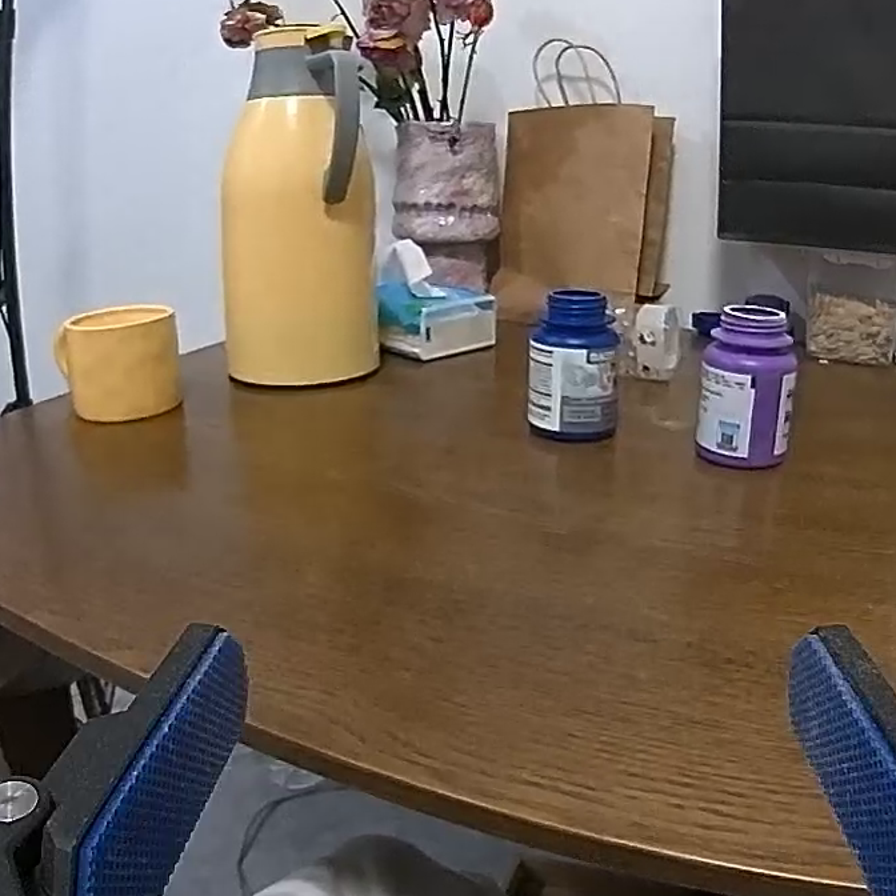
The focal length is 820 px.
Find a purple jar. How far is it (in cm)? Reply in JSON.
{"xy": [748, 366], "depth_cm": 49.9}
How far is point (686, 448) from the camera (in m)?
0.56
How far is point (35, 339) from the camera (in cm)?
150.1
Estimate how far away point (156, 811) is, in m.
0.08
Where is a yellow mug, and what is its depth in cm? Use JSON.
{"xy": [119, 360], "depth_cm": 57.1}
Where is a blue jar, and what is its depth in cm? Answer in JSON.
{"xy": [579, 342], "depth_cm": 54.5}
